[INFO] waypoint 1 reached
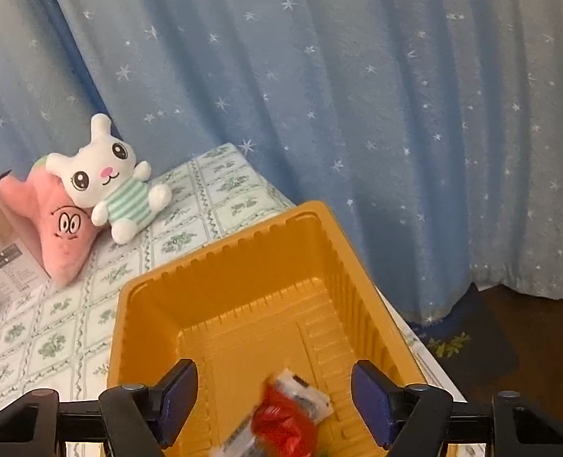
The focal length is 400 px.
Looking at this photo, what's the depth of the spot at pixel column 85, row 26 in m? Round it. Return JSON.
{"answer_m": 0.63}

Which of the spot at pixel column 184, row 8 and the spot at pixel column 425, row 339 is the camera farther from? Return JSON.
{"answer": "spot at pixel column 425, row 339"}

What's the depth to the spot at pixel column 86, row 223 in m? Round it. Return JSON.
{"answer_m": 0.62}

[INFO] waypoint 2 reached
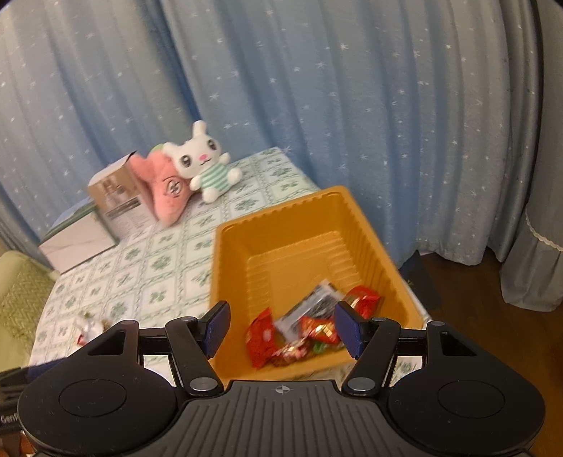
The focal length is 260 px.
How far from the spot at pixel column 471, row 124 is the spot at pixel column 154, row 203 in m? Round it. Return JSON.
{"answer_m": 1.07}

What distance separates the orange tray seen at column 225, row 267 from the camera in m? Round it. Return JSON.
{"answer_m": 0.38}

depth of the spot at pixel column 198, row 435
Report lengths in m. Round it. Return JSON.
{"answer_m": 0.04}

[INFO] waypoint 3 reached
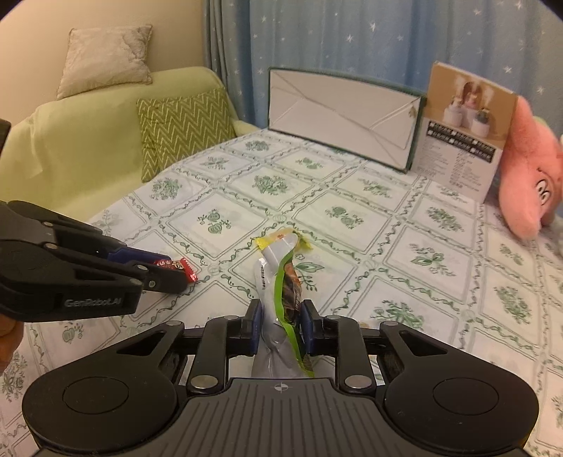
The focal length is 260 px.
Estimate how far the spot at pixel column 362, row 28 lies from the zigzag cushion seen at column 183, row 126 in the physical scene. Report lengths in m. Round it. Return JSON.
{"answer_m": 0.78}

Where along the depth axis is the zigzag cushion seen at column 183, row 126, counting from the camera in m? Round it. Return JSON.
{"answer_m": 0.96}

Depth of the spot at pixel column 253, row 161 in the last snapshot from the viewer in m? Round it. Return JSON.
{"answer_m": 0.38}

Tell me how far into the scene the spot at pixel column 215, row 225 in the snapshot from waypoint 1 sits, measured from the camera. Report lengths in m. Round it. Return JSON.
{"answer_m": 0.55}

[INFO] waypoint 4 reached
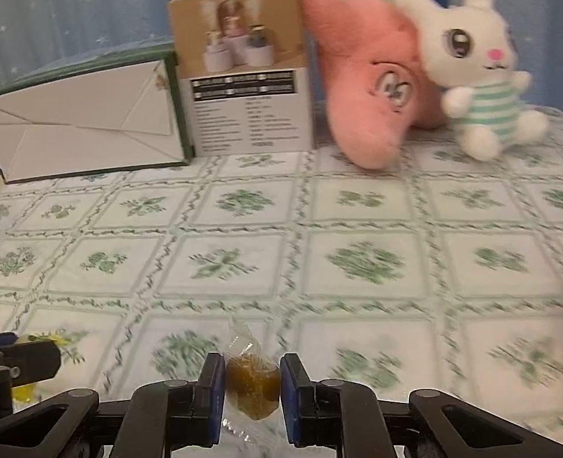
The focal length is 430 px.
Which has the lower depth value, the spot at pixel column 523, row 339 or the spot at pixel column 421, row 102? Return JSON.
{"answer": "spot at pixel column 523, row 339"}

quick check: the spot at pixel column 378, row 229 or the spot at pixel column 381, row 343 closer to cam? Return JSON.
{"answer": "spot at pixel column 381, row 343"}

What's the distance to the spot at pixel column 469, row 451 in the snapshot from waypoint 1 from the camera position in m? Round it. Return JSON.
{"answer_m": 0.20}

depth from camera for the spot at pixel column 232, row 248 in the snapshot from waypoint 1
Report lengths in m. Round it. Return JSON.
{"answer_m": 0.39}

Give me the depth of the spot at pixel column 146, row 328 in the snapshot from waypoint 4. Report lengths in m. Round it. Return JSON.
{"answer_m": 0.27}

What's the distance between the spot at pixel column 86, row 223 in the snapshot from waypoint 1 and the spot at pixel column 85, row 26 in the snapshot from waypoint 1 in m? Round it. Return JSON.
{"answer_m": 0.37}

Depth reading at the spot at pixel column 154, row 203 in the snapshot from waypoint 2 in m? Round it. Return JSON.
{"answer_m": 0.65}

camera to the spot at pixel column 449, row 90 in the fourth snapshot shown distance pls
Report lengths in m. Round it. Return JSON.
{"answer_m": 0.41}

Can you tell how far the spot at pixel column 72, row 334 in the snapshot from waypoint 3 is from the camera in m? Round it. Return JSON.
{"answer_m": 0.16}

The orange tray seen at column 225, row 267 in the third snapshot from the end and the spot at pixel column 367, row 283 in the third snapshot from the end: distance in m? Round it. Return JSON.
{"answer_m": 0.20}

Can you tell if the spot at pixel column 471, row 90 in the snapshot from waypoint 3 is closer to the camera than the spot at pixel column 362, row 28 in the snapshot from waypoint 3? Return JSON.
{"answer": true}

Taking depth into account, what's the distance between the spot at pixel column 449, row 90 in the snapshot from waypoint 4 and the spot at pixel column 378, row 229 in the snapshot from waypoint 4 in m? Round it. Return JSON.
{"answer_m": 0.19}

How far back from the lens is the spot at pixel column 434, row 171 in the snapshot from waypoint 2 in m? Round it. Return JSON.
{"answer_m": 0.95}

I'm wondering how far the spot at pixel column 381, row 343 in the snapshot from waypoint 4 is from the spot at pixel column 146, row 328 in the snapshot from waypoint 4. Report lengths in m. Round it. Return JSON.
{"answer_m": 0.15}

